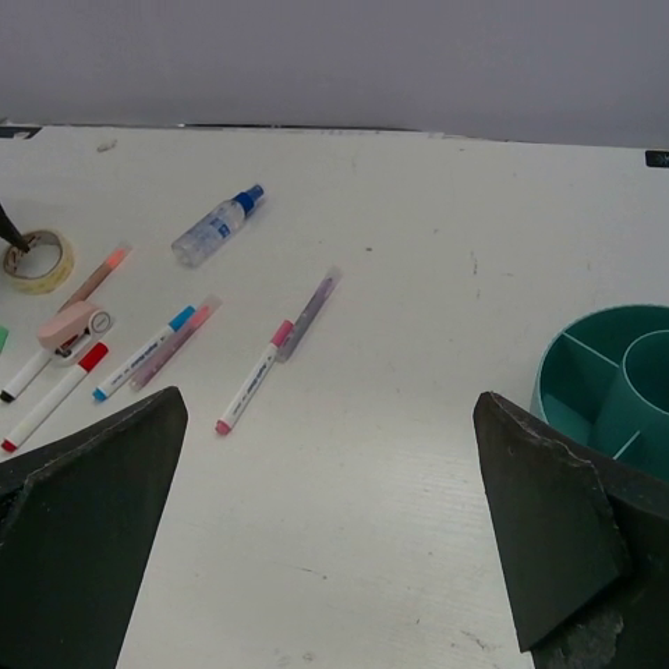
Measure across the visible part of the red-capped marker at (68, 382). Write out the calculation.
Real size ≈ 12.2 cm
Edges: (5, 449), (104, 345)
Size in the image = √((104 - 5)² + (449 - 345)²) = 144 px
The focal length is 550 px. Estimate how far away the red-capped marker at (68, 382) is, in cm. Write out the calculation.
Depth = focal length × real size / size in the image = 550 × 12.2 / 144 = 46.6 cm
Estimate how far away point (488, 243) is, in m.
0.56
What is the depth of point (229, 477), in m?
0.42
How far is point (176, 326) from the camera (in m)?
0.53
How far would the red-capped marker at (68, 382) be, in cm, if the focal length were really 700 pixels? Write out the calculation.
Depth = focal length × real size / size in the image = 700 × 12.2 / 144 = 59.3 cm
